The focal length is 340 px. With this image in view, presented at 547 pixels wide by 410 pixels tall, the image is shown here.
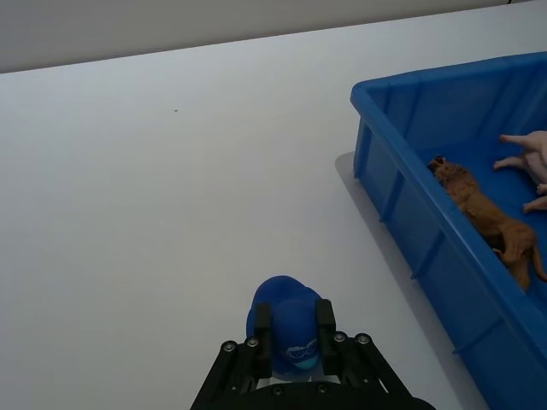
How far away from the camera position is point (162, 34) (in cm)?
41.1

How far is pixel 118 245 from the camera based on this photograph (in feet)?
0.76

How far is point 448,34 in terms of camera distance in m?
0.43

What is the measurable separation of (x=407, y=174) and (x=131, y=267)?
0.18m

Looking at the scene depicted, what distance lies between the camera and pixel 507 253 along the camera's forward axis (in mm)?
190

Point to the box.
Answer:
(427, 81)

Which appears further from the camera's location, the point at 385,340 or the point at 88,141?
the point at 88,141

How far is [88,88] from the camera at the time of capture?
1.163 ft

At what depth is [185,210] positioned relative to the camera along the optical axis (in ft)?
0.82

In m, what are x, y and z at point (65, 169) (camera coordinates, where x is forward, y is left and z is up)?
(0.278, 0.174, 0.025)

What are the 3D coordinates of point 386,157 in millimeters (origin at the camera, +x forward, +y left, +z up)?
(208, -69, 26)

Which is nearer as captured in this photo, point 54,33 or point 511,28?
point 54,33

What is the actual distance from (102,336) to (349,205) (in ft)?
0.60

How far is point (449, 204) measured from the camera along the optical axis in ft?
0.51

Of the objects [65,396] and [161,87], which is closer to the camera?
[65,396]

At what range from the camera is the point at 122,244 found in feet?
0.76

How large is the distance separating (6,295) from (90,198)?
0.08 m

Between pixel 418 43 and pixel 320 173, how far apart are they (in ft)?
0.86
